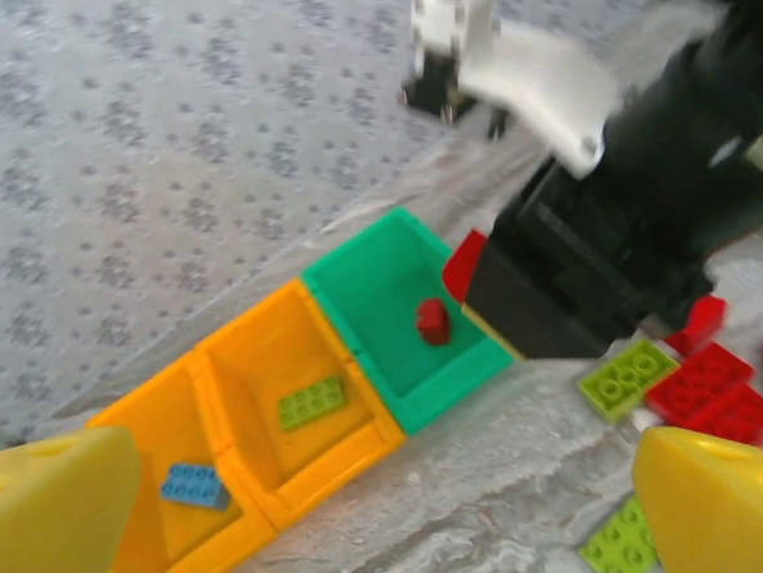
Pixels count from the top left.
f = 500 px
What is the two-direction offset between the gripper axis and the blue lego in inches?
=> left by 6.6in, then down by 11.5in
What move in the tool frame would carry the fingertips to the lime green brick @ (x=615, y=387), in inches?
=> right by 6.8in, then down by 6.5in, then forward by 8.9in
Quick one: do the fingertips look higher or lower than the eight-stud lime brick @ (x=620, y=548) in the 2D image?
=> higher
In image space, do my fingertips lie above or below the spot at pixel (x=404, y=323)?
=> below
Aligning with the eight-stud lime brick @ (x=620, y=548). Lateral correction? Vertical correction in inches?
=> right by 5.9in, then down by 8.7in
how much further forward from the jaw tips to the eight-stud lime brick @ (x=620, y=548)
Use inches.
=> 5.4in
